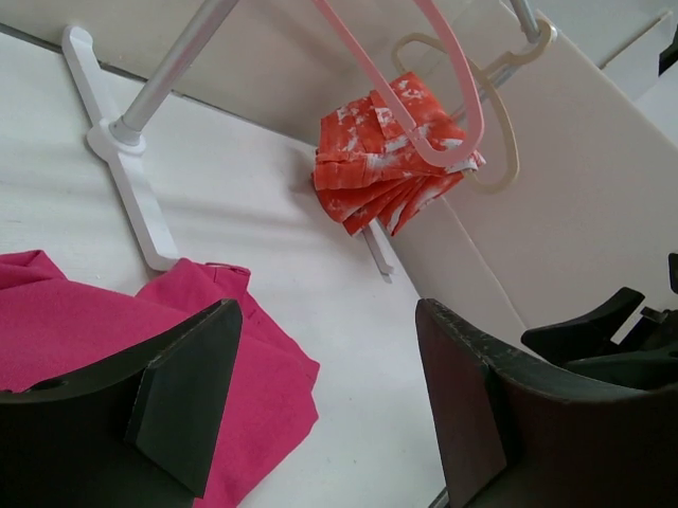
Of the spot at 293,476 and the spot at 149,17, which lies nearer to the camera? The spot at 293,476 is closest.
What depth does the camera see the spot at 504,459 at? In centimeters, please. It's about 6.8 centimetres away.
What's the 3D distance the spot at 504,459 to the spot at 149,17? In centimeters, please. Straight line: 68.7 centimetres.
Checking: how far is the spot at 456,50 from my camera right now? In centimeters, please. 45.2 centimetres.
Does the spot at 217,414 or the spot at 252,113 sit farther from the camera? The spot at 252,113, by depth.
